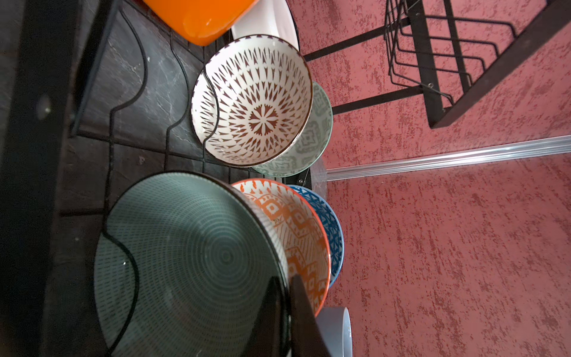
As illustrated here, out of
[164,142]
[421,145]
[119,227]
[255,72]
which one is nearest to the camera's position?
[119,227]

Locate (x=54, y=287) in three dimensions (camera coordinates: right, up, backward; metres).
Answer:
(-0.118, -0.055, -0.104)

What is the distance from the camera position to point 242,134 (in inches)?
8.53

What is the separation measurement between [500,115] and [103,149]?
0.844 meters

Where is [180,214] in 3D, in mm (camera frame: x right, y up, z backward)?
(-62, -23, -124)

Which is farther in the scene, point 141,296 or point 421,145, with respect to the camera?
point 421,145

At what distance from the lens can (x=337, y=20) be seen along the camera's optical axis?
44.0 cm

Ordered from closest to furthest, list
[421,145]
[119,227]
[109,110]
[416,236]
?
[119,227] → [109,110] → [416,236] → [421,145]

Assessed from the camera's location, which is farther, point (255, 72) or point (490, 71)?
point (255, 72)

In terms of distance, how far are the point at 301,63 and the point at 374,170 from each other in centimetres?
69.2

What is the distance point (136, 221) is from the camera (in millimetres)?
116

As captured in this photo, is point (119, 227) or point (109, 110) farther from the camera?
point (109, 110)

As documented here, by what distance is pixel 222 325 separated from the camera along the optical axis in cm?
12.2

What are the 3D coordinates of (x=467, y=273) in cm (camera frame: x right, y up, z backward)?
(47.7, -24.1, -51.6)

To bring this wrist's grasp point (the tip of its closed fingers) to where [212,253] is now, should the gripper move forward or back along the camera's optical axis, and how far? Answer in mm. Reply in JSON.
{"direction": "forward", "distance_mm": 40}

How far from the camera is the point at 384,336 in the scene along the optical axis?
20.07 inches

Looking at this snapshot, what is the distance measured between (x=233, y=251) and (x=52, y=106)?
4.09 inches

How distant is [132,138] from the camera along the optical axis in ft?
0.480

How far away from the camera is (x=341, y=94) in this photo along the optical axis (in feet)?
1.881

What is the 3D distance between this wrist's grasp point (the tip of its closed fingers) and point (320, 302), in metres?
0.066

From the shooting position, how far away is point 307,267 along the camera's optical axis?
0.170 m

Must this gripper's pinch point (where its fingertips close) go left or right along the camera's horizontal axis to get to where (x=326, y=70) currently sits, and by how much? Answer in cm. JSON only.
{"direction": "right", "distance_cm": 11.6}

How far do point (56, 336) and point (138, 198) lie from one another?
76mm

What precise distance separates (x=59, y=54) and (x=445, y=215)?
802 mm

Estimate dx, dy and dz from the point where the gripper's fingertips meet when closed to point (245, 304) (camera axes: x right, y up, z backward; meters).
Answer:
(-0.021, -0.024, -0.028)

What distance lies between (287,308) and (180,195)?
81 millimetres

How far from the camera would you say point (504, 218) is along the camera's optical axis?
21.63 inches
